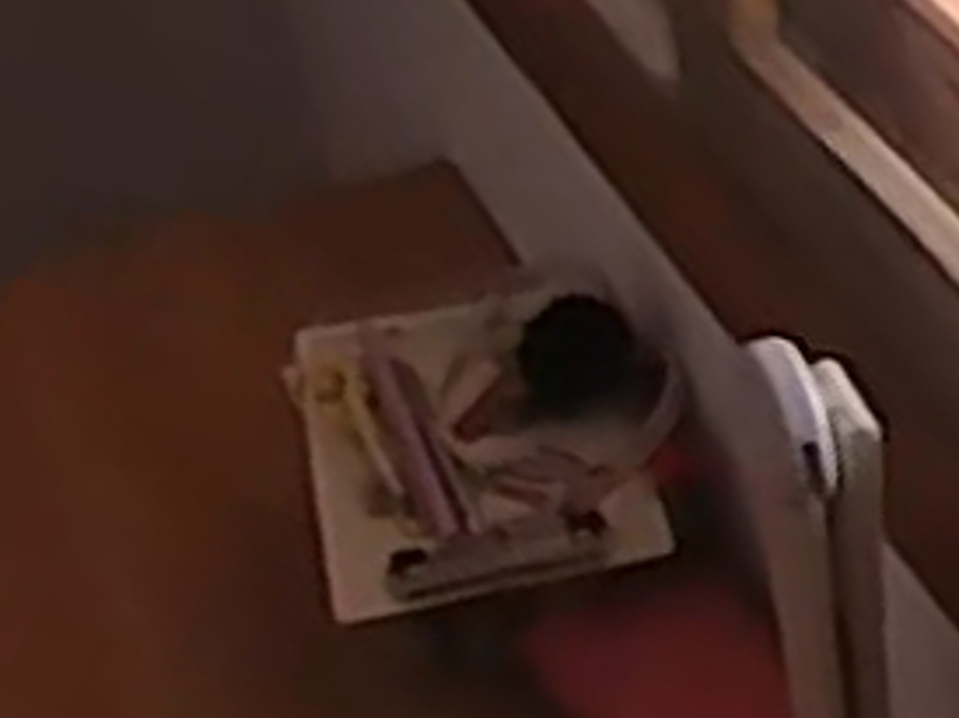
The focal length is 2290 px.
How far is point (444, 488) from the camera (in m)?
1.066
